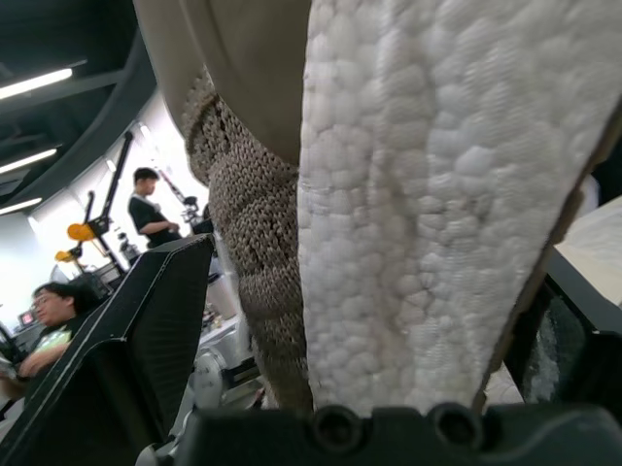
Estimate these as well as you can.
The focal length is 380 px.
Quick one: the pebbly white foam sole seen at (419, 194) nearer the lens than the point at (200, 378)?
yes
Say the depth of the point at (485, 246). Use centimeters.
6.3 cm
nearer the camera? the point at (220, 348) or the point at (362, 108)
the point at (362, 108)
In this picture, how far from the camera is the point at (204, 366) in centimeters?
32.3 cm
How far is the point at (304, 187) from where the picture was taken in centimeters?
7.0 cm
How far off is the point at (524, 130) from whoever took this picture in centimeters?
6.3 cm
How far would I have to move to get from the point at (524, 130) to the pebbly white foam sole seen at (419, 194) in a straight line in centimeters?
2.1 cm
